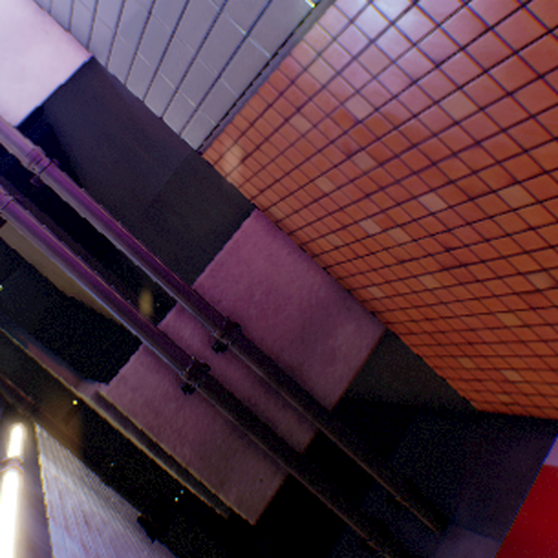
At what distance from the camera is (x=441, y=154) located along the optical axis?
4.39m

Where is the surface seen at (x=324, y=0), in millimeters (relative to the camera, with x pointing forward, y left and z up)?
(3856, -282, 1846)

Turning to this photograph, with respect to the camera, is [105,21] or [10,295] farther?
[10,295]

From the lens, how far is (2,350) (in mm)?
11565

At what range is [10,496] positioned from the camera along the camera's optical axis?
2.93 m

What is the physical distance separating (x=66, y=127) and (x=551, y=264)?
6659mm

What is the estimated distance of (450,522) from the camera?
6643mm

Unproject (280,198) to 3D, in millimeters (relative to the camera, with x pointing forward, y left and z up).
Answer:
(6249, 18, 870)

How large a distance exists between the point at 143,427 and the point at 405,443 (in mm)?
3798

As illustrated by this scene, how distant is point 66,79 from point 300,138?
2.79 meters

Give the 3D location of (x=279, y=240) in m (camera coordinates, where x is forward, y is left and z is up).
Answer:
(6.79, 0.04, 0.46)

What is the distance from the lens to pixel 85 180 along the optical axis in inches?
384

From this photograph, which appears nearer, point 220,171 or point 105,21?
point 105,21

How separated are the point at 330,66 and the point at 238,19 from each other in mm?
823

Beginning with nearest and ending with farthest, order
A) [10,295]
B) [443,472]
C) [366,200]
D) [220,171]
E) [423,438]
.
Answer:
[366,200]
[220,171]
[443,472]
[423,438]
[10,295]

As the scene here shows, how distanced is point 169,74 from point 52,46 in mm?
1555

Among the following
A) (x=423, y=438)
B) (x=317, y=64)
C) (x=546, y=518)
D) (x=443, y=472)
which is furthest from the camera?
(x=423, y=438)

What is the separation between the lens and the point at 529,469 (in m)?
6.40

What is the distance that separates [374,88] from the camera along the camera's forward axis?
4.22 metres

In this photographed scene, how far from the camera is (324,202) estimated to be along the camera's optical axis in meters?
5.80

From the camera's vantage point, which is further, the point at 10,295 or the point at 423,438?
the point at 10,295

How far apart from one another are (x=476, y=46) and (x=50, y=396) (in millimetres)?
10917

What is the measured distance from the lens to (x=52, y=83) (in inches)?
233
